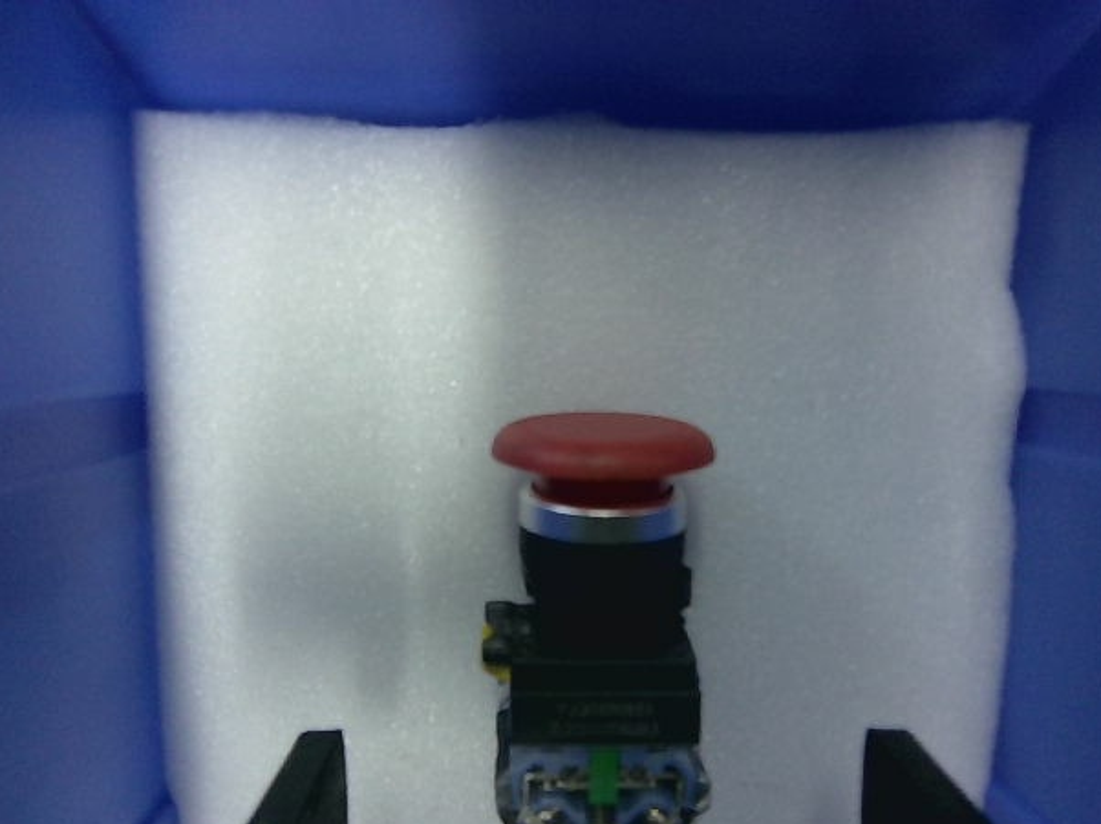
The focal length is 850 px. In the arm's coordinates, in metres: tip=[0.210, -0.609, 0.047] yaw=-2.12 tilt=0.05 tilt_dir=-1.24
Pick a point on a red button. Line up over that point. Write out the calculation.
Red button: at (591, 457)
Going straight down, the gripper lands at: (612, 745)
Offset right in the image: about -0.004 m
Offset up in the image: about 0.057 m
Image right, in the arm's axes = (cos(yaw), sin(yaw)) = (cos(-2.12), sin(-2.12)) = (-0.522, -0.853)
Image up, in the arm's axes = (-sin(yaw), cos(yaw)) = (0.853, -0.522)
Move = offset right * image right + offset up * image up = -0.004 * (-0.522, -0.853) + 0.057 * (0.853, -0.522) = (0.051, -0.026) m
Target = tip + move = (0.210, -0.609) + (0.051, -0.026) = (0.261, -0.635) m
Distance to move = sqrt(0.051^2 + (-0.026)^2) = 0.057 m
Lined up before the move (within 0.02 m)? 0.057 >= 0.02, so no
